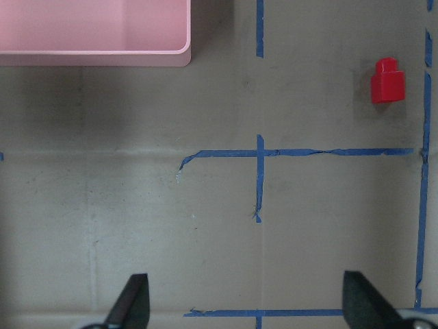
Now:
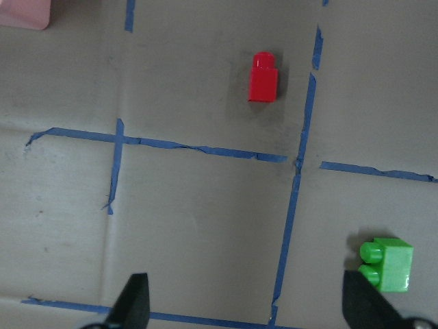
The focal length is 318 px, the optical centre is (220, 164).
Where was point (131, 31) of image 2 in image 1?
[262, 57]
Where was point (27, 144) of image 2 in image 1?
[179, 169]
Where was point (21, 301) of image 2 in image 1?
[184, 315]
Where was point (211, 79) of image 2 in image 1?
[337, 89]
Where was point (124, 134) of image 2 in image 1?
[265, 148]
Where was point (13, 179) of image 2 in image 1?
[168, 202]
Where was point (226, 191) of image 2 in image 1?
[362, 187]
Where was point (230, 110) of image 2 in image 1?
[357, 113]
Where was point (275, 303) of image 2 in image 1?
[418, 287]
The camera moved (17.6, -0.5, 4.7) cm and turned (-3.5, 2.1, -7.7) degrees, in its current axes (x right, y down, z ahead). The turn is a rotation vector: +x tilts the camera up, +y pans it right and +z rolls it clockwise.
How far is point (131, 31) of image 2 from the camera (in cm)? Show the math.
In image 1: (262, 57)
Lens distortion: small
Corrected for the turn = (262, 57) rotated by (3.5, -2.1, 7.7) degrees = (267, 42)
Disparity in x = 267 - 131 = 136 px
Pixels from centre = 267 - 220 = 47 px
Depth = (focal length * move right - pixels from centre * move ahead) / disparity = (318 * 17.6 - 47 * 4.7) / 136 = (5596.8 - 220.9) / 136 = 5375.9 / 136 = 39.5 cm
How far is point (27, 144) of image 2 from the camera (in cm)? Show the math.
In image 1: (179, 169)
Lens distortion: small
Corrected for the turn = (179, 169) rotated by (3.5, -2.1, 7.7) degrees = (168, 143)
Disparity in x = 168 - 27 = 141 px
Pixels from centre = 168 - 220 = -52 px
Depth = (focal length * move right - pixels from centre * move ahead) / disparity = (318 * 17.6 - (-52) * 4.7) / 141 = (5596.8 - (-244.4)) / 141 = 5841.2 / 141 = 41.4 cm
